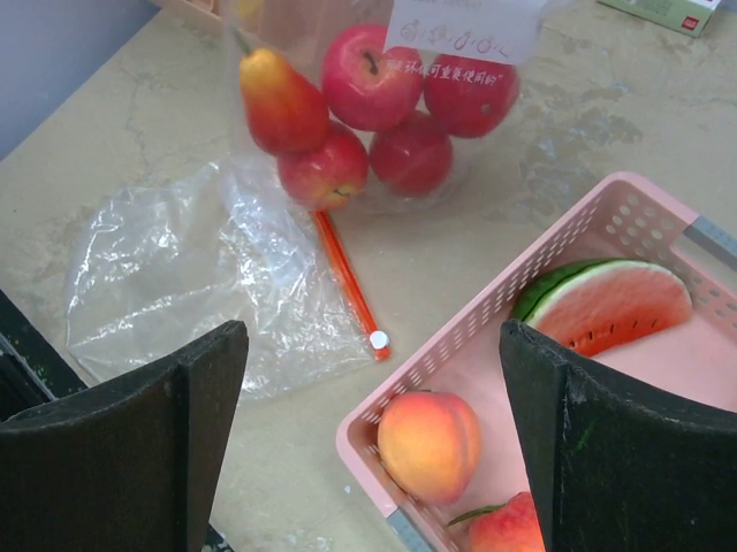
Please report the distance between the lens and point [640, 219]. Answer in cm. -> 34.2 centimeters
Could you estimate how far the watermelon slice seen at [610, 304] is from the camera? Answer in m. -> 0.338 meters
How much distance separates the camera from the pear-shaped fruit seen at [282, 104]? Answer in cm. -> 31.9 centimeters
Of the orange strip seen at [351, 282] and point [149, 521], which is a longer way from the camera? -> the orange strip seen at [351, 282]
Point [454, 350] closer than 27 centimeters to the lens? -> no
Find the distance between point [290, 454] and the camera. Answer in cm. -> 38.4 centimeters
